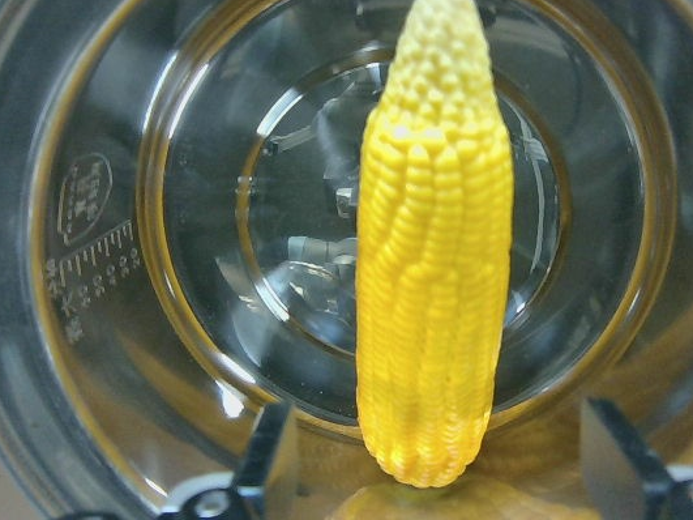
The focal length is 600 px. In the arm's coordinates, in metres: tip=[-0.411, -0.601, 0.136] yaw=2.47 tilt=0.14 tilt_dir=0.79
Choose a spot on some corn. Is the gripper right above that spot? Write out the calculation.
Corn: at (435, 186)
Spot straight below the gripper: (429, 368)
Gap right in the picture: about 0.001 m
Gap up in the picture: about 0.062 m
Picture right, in the arm's axes = (cos(yaw), sin(yaw)) = (cos(2.47), sin(2.47)) = (-0.783, 0.622)
Picture up, in the arm's axes = (-sin(yaw), cos(yaw)) = (-0.622, -0.783)
Move = gap right * picture right + gap up * picture up = 0.001 * (-0.783, 0.622) + 0.062 * (-0.622, -0.783) = (-0.039, -0.048) m
New position = tip + move = (-0.411, -0.601) + (-0.039, -0.048) = (-0.450, -0.649) m
Length of the move = sqrt((-0.039)^2 + (-0.048)^2) = 0.062 m
Lined up (within 0.02 m)? 0.062 >= 0.02, so no
